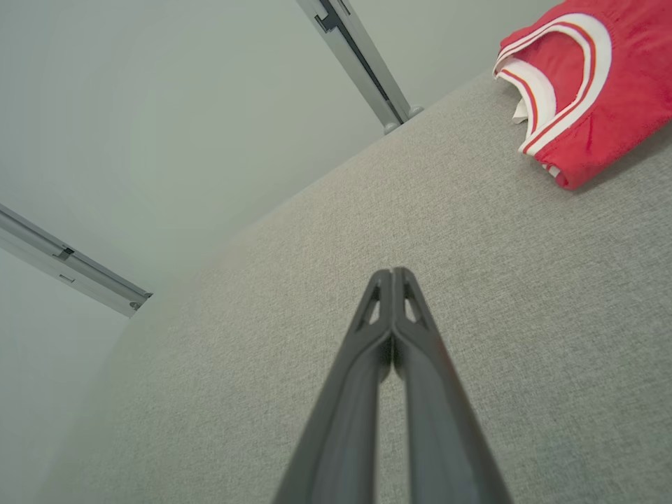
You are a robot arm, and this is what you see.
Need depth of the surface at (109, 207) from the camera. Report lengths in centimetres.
It's roughly 102.1 centimetres from the lens.
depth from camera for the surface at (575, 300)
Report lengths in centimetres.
Roughly 17.1 centimetres from the viewpoint.
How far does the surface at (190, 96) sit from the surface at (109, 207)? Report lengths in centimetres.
It comes to 43.2 centimetres.
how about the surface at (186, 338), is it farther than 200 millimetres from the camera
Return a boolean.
true
